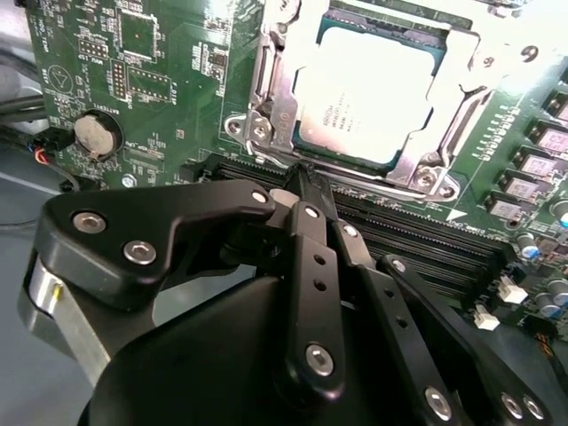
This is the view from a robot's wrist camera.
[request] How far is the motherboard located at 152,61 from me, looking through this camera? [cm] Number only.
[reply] 15
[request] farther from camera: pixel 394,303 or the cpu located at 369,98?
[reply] cpu located at 369,98
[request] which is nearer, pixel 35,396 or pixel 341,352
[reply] pixel 341,352
